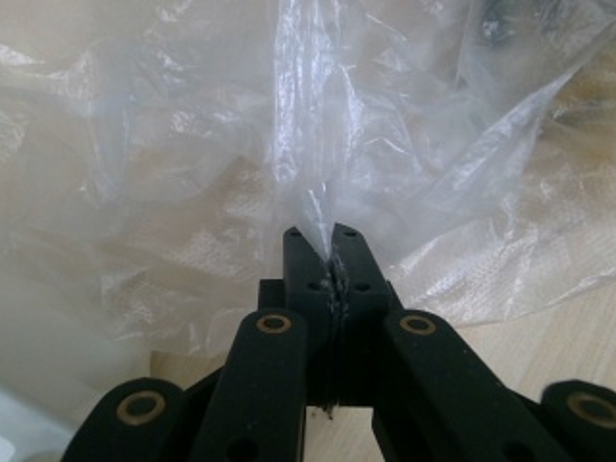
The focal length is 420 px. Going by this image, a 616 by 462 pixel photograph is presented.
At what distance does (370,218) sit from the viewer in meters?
0.111

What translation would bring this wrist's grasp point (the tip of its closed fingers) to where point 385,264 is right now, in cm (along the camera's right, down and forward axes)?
(1.8, 0.2, 0.2)

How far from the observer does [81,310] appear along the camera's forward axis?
0.113 metres

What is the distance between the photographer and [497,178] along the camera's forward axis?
11.5cm

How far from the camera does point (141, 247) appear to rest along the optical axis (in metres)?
0.117

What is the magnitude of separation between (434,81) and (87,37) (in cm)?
10.9

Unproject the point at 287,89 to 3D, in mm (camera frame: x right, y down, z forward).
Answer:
(-5, -36, 105)

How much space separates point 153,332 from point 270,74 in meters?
0.079

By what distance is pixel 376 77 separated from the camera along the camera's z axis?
0.367 feet

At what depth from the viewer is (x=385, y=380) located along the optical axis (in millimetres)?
71

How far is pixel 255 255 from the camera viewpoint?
114 mm

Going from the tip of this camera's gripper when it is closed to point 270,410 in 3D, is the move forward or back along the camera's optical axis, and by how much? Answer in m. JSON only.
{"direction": "back", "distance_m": 0.062}

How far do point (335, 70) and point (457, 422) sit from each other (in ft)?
0.283

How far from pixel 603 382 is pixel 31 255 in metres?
0.179

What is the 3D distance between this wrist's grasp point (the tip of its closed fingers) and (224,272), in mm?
26

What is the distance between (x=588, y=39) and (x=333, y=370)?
10.4 cm

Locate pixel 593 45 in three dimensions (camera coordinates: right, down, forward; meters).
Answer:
(0.072, -0.047, 0.109)

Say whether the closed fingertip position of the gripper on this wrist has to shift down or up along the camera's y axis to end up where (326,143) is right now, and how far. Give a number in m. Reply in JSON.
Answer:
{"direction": "up", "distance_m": 0.030}

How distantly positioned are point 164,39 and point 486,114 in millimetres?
94

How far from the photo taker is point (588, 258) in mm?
130

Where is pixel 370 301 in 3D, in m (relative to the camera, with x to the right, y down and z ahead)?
(0.011, 0.013, 0.077)

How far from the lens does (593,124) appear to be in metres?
0.118
